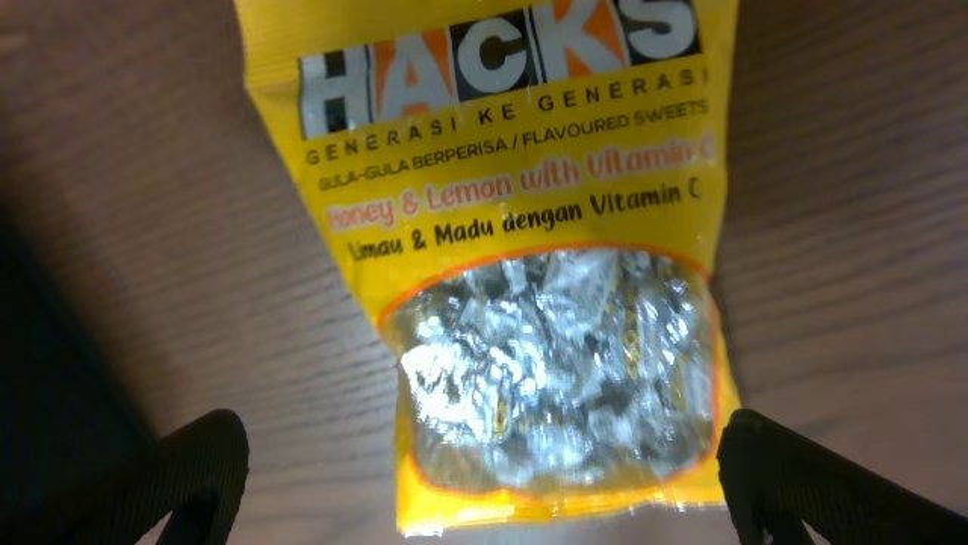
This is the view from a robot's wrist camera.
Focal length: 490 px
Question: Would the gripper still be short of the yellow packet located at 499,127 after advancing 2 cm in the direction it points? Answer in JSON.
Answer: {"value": true}

